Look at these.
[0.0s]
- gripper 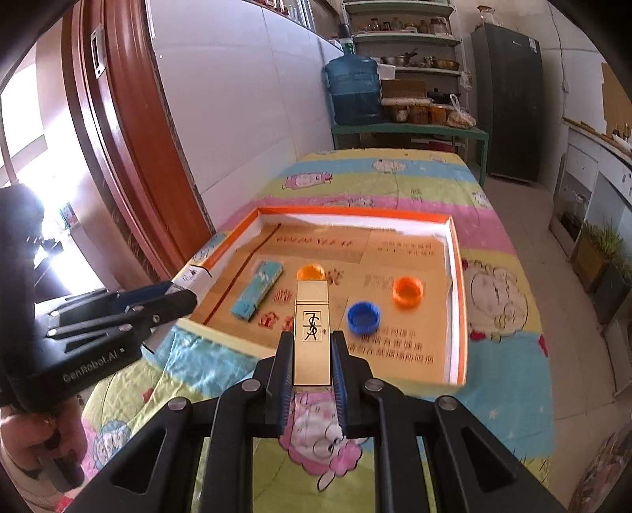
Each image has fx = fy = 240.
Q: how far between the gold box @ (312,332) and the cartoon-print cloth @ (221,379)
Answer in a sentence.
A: It's about 14.4 centimetres.
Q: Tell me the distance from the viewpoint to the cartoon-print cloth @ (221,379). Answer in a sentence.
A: The camera is 20.4 centimetres from the cartoon-print cloth @ (221,379).
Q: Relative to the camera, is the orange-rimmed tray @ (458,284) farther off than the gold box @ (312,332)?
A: yes
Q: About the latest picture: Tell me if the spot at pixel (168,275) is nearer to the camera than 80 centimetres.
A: yes
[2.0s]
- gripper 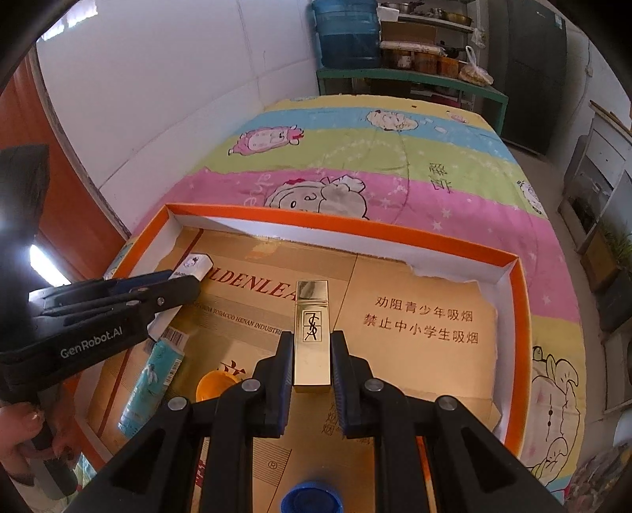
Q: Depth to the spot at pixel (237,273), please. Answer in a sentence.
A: The depth is 17.7 centimetres.
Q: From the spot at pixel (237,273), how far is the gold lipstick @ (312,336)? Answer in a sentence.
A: That's roughly 9.1 centimetres.
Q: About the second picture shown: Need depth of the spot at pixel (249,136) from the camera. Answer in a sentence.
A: It's about 34.6 centimetres away.
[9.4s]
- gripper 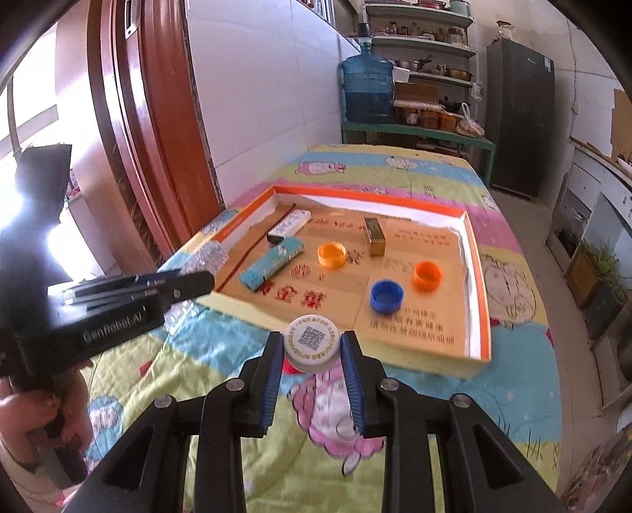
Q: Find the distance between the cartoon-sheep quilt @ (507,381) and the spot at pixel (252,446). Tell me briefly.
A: Looks like 21.1 centimetres.
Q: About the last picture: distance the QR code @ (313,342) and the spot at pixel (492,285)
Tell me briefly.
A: Best guess: 22.8 centimetres.
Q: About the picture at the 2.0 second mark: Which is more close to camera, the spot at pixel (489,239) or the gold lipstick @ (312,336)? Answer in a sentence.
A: The gold lipstick @ (312,336) is nearer the lens.
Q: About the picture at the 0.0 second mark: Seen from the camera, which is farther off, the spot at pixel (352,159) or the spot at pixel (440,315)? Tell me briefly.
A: Farther: the spot at pixel (352,159)
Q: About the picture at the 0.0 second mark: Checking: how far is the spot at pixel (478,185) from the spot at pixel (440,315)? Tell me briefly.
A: Close to 38.9 centimetres.
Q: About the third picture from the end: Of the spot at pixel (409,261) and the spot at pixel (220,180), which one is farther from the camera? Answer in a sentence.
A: That would be the spot at pixel (220,180).
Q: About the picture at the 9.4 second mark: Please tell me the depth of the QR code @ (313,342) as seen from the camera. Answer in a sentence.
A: I'd say 11.9 centimetres.
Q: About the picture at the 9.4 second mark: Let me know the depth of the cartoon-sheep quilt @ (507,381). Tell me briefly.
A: Approximately 14.3 centimetres.
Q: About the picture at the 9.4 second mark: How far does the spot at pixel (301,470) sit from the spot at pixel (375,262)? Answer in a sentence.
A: That's roughly 21.1 centimetres.
